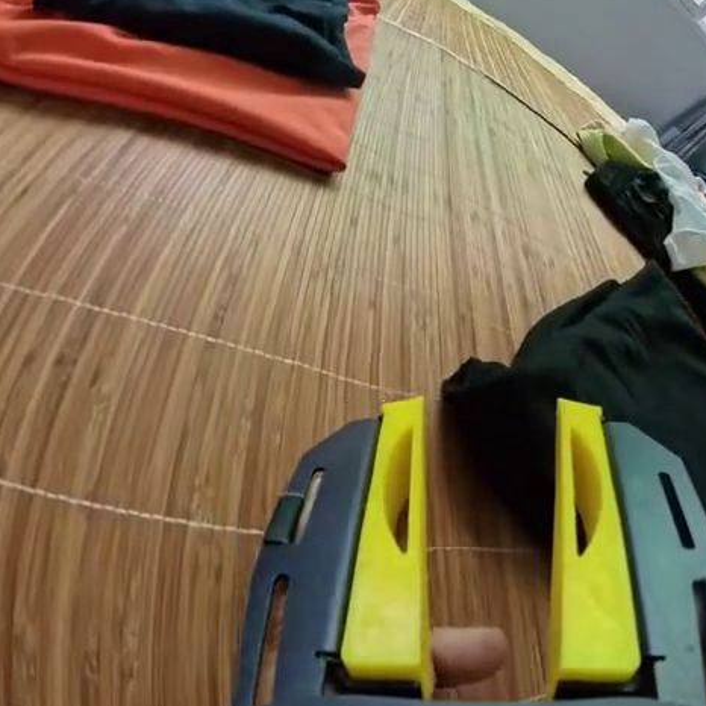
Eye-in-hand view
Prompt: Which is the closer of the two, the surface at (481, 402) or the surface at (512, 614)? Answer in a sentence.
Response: Of the surface at (481, 402) and the surface at (512, 614), the lower depth value goes to the surface at (512, 614).

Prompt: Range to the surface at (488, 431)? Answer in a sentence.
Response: The surface at (488, 431) is at a depth of 17.6 cm.

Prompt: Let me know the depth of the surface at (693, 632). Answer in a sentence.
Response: The camera depth at the surface at (693, 632) is 4.4 cm.

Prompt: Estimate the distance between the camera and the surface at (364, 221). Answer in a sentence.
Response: Relative to the camera, the surface at (364, 221) sits at a depth of 24.1 cm.

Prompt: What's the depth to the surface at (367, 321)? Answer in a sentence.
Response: Along the camera's viewing axis, the surface at (367, 321) is 20.1 cm out.

